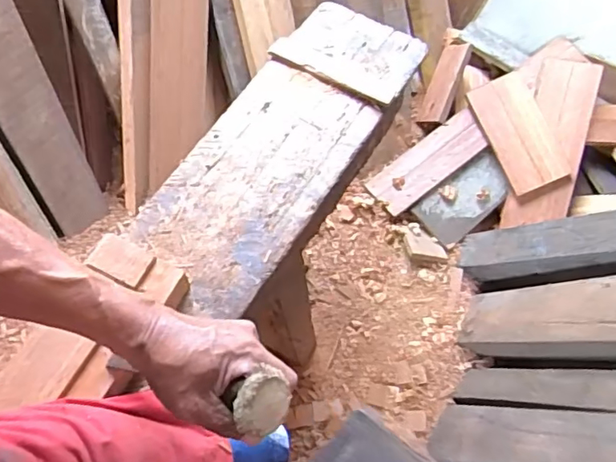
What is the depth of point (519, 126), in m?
1.280
